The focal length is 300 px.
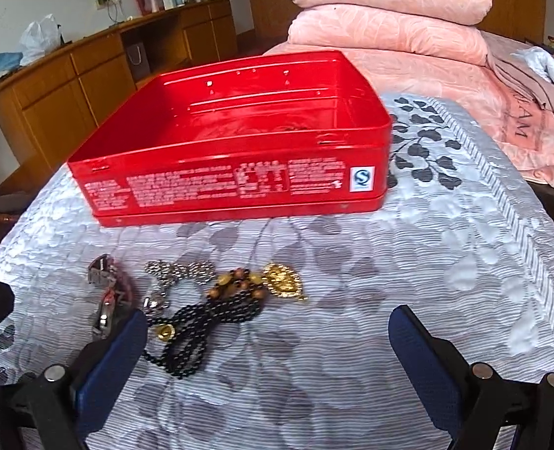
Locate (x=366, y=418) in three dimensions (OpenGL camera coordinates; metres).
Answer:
(0.042, -0.090, -0.115)

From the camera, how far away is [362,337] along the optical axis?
146mm

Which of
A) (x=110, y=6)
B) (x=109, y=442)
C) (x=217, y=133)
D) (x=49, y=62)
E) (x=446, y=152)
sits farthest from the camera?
(x=110, y=6)

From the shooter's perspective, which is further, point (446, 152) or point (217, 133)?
point (217, 133)

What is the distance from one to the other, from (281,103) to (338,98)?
75 mm

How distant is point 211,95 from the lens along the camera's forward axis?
1.216 ft

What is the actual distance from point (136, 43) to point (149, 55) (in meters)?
0.283

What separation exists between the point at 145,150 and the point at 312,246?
12.7 centimetres

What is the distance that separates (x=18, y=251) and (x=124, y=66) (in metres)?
1.703

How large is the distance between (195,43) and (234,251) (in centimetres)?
238.5

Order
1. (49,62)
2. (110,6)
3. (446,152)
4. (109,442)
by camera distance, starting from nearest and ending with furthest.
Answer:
(109,442) < (446,152) < (49,62) < (110,6)

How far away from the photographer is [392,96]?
0.361 meters

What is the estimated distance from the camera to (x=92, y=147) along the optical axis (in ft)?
0.744

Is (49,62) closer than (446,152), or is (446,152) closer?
(446,152)

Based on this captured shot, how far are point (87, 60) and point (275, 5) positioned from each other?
293.2 cm

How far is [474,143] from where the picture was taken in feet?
0.870

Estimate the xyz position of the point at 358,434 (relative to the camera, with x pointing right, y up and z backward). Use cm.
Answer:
(3.8, -9.6, -11.0)

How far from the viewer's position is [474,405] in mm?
51

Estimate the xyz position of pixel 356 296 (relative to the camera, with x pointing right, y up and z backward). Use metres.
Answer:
(0.045, -0.041, -0.165)

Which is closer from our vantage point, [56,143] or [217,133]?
[217,133]

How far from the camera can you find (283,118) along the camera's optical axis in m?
0.344

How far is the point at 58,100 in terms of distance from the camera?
3.739 ft

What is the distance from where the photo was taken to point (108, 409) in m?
0.065
